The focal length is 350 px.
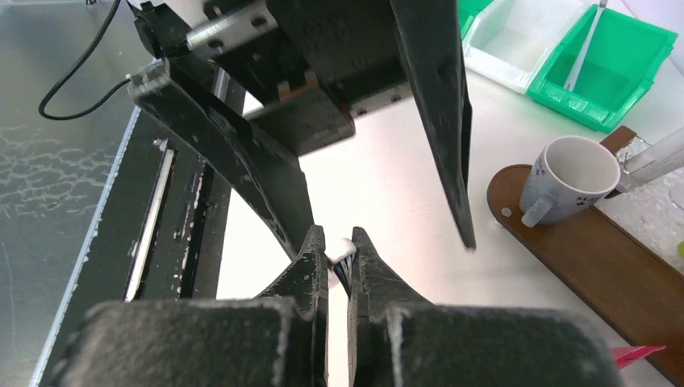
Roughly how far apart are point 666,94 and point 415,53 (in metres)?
0.634

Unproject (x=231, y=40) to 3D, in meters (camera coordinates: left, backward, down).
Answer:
(0.044, -0.135, -0.060)

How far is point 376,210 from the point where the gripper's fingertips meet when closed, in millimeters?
286

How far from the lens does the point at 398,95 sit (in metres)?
0.180

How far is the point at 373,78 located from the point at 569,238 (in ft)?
1.101

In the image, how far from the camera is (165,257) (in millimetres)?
403

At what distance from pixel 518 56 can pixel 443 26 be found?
0.562 meters

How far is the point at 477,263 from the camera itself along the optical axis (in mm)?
393

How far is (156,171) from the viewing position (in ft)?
1.526

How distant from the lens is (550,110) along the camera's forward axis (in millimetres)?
514

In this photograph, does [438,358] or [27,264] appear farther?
[27,264]

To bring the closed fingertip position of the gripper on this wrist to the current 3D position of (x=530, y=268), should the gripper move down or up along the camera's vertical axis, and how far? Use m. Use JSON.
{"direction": "down", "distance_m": 0.067}

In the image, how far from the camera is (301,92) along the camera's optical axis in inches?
6.34

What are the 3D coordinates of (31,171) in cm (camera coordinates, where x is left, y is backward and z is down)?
(43.0, -47.1, -3.1)

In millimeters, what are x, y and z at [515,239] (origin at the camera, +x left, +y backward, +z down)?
(-201, -407, 53)

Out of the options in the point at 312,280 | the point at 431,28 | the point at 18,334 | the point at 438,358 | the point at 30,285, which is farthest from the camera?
the point at 30,285

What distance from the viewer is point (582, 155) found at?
0.345 m

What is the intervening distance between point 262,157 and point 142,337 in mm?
138

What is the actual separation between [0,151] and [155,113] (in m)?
0.550

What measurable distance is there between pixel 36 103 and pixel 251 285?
1.571 feet

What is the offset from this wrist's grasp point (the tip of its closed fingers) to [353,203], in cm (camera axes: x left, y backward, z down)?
(-1.2, -28.9, -0.4)

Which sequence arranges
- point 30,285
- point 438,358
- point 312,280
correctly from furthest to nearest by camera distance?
point 30,285 > point 312,280 > point 438,358

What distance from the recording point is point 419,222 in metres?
0.422

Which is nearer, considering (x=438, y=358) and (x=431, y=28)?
(x=438, y=358)

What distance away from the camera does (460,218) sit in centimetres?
14.6

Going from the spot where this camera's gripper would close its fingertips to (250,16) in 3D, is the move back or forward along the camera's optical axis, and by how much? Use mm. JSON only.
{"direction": "back", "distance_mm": 23}

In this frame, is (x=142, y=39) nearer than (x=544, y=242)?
No
